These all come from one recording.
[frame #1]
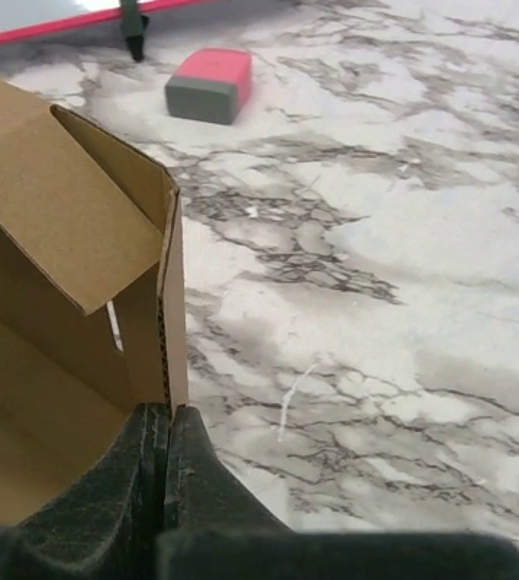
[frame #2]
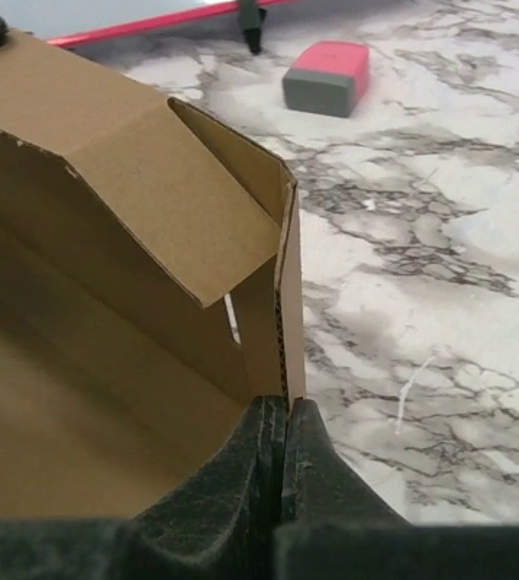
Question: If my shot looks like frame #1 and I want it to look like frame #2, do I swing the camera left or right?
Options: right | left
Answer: left

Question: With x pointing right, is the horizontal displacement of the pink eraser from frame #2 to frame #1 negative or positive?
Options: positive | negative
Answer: negative

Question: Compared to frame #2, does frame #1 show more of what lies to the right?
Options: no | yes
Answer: yes

